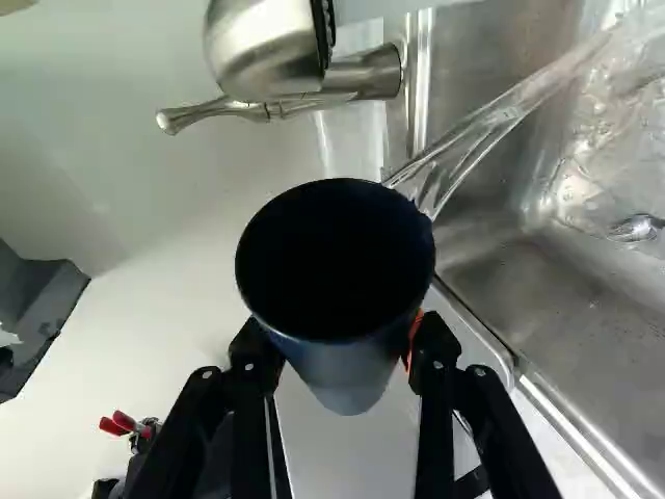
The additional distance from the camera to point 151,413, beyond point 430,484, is 56.5cm.
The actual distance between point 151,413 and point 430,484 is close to 84.3cm.
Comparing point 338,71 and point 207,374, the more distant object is point 338,71.
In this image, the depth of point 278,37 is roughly 8.8cm.
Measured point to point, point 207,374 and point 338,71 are 27.8cm apart.
